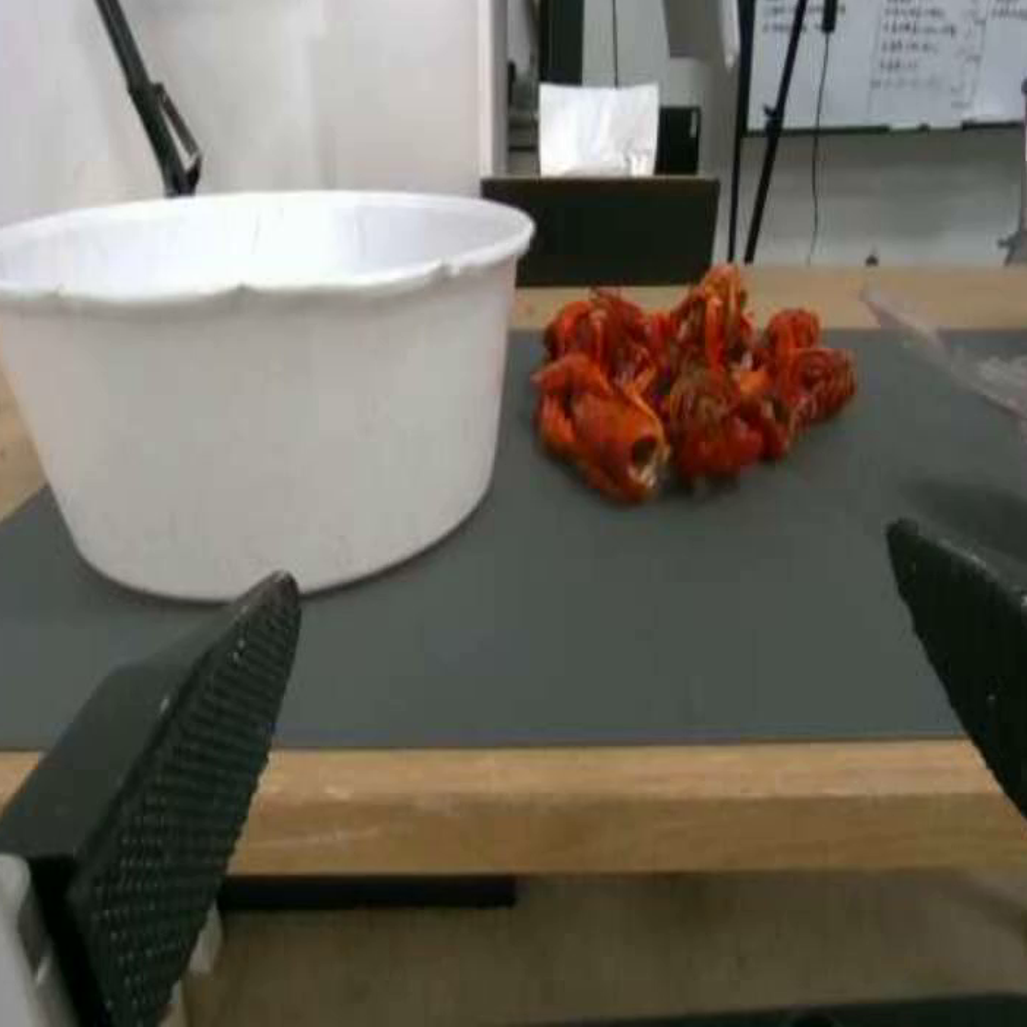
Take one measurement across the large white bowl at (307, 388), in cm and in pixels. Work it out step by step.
Real size ≈ 17.7 cm
Endpoints: (23, 415), (504, 370)
Apparent size = √((504 − 23)² + (415 − 370)²) = 483 px
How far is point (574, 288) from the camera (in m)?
0.704
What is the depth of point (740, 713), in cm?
21.6
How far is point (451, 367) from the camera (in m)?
0.267
